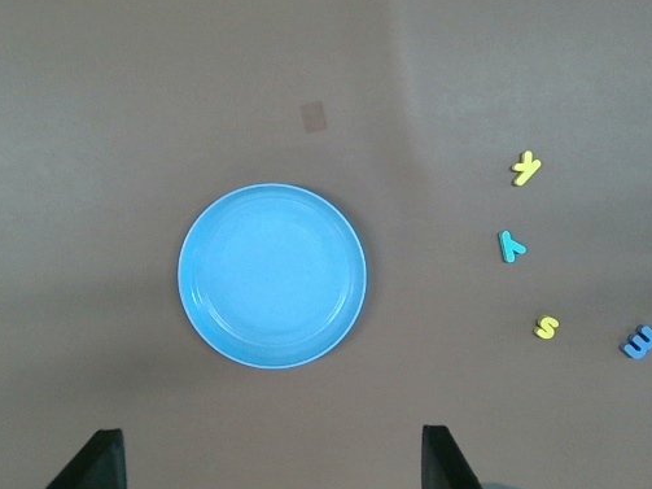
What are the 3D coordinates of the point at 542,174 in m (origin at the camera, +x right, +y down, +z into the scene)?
(0.234, -0.076, 0.550)

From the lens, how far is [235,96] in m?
0.528

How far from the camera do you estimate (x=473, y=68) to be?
0.534 m

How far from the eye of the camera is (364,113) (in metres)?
0.535

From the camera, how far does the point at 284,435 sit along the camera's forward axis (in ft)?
1.878

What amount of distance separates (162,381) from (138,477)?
122 mm

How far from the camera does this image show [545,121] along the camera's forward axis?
1.785 feet

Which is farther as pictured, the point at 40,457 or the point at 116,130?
the point at 40,457

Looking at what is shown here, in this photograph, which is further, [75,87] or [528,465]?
[528,465]

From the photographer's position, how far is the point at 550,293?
566 millimetres

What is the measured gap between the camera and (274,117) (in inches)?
20.94

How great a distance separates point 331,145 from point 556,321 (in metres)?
0.317

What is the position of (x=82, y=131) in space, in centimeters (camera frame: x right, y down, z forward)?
(-26.1, -12.1, 52.6)

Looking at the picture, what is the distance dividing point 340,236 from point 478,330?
19.0 cm

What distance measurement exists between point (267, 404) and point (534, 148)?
40.7cm

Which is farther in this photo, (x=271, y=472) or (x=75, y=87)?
(x=271, y=472)

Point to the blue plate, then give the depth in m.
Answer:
[274,275], 0.546 m

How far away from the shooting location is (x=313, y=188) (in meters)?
0.542
